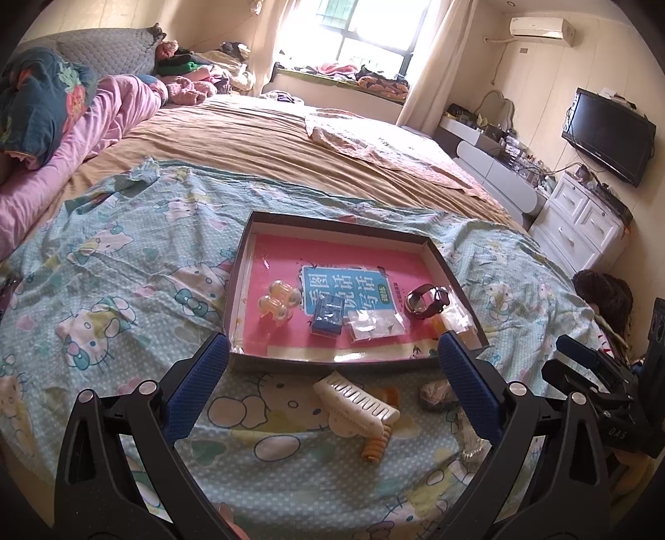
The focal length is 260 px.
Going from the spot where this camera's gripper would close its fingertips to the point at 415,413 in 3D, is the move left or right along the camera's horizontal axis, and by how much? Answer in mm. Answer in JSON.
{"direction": "right", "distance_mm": 87}

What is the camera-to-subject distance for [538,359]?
311mm

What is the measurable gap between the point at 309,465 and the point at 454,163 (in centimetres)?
150.7

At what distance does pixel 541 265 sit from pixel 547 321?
301 millimetres

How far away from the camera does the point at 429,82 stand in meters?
2.10

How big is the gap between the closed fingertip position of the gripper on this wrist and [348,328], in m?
0.17

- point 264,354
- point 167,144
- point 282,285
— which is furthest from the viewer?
point 167,144

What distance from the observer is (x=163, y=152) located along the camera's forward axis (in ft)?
1.77

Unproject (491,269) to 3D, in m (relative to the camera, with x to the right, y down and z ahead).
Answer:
(0.335, 0.009, 0.467)

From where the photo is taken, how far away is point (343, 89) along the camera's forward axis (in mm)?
2321

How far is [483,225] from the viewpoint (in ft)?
2.12

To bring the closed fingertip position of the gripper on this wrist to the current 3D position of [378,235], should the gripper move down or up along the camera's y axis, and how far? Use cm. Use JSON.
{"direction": "up", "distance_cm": 8.3}

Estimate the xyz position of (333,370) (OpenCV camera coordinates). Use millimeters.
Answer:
(2, 97, 223)

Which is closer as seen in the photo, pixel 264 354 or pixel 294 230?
pixel 264 354

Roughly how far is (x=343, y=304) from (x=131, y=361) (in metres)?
0.24

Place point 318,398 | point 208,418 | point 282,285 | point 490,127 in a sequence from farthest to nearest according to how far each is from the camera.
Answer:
point 490,127, point 282,285, point 318,398, point 208,418

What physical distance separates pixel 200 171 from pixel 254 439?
0.54 m

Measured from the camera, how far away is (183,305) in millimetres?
248

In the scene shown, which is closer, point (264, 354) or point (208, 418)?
point (208, 418)

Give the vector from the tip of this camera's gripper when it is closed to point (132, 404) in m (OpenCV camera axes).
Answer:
(-0.062, 0.009, -0.078)

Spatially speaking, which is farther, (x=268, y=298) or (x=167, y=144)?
(x=167, y=144)

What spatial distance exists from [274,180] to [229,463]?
0.52 meters

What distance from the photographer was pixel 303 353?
25.2 cm

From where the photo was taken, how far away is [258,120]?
3.058 feet

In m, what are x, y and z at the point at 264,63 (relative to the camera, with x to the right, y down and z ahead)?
(-0.643, -1.935, 1.826)

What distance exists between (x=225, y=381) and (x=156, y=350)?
0.08 m

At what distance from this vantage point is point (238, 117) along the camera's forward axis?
949mm
